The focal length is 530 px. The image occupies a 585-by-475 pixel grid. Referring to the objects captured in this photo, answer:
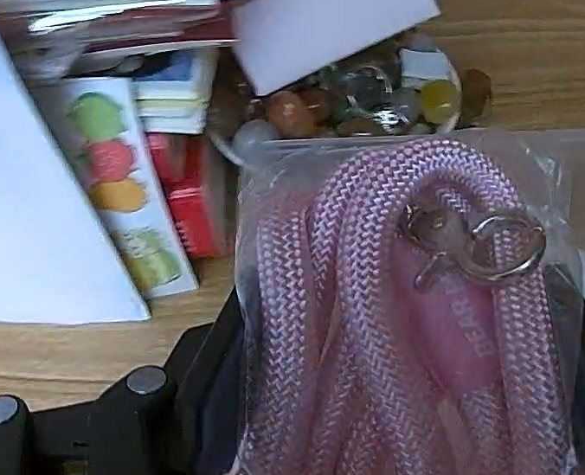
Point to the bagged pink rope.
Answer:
(408,413)

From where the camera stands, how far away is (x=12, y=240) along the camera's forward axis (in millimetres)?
171

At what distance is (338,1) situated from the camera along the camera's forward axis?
16.4cm

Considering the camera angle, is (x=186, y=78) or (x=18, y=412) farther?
(x=186, y=78)

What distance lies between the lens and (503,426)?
89mm

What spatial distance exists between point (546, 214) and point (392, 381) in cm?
5.1

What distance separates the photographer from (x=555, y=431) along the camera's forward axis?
8.4 cm

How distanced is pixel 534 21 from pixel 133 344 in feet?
0.837

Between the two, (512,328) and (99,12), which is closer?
(512,328)

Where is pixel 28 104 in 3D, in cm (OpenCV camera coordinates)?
(-6.9, -3.0, 12.1)

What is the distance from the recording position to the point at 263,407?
0.313 feet

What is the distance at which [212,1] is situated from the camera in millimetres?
121

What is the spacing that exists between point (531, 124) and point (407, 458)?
234 millimetres

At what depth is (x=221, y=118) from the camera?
19.6cm

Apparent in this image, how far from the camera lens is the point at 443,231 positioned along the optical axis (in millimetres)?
110

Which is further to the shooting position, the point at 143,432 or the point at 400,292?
the point at 400,292

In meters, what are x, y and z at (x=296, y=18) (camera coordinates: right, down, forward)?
(0.000, -0.073, 0.168)

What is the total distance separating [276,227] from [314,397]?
3.7 cm
